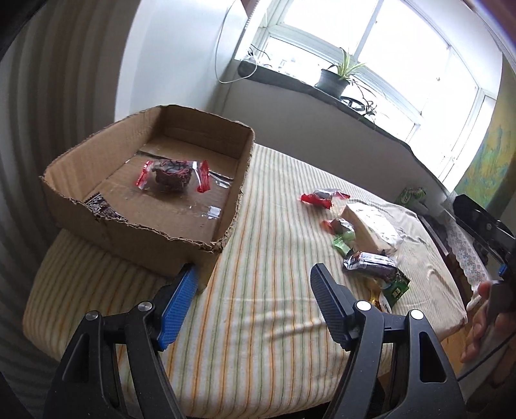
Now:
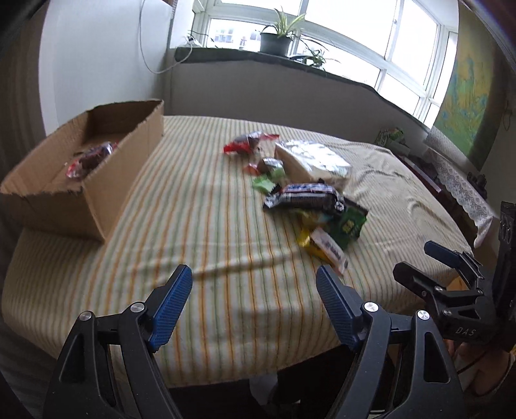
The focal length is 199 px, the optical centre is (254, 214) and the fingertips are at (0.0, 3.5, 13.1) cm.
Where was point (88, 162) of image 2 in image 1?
[169, 178]
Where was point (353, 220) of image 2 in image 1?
[400, 288]
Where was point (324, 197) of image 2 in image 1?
[390, 270]
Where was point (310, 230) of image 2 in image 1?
[375, 293]
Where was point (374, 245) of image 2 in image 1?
[406, 306]
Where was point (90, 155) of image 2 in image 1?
[173, 172]
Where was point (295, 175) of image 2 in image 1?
[363, 241]
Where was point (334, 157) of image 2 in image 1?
[389, 227]
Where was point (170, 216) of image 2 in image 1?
[274, 267]
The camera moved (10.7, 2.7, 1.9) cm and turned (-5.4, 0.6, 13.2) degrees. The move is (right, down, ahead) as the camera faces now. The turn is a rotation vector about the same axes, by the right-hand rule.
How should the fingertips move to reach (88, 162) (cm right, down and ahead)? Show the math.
Match in image 1: (169, 178)
Lens distortion: too large to triangulate
Estimated depth ~ 18.0 cm
Right of the camera ~ -21.1 cm
Down from the camera ~ -6.7 cm
From the fingertips = (right, down, depth) - fingertips = (-21.1, -6.7, 18.0) - (0.0, 3.5, 13.1) = (-21.1, -10.2, 4.9) cm
Would the fingertips close on that exact spot? no
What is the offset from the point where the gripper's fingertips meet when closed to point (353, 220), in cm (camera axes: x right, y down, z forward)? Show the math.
Match in image 1: (400, 288)
Lens distortion: too large to triangulate
Estimated depth ~ 19.4 cm
Right of the camera ~ 10.6 cm
Down from the camera ~ 0.7 cm
From the fingertips = (right, down, depth) - fingertips = (10.6, 0.7, 19.4) - (0.0, 3.5, 13.1) = (10.6, -2.8, 6.3) cm
Would the fingertips close on that exact spot? no
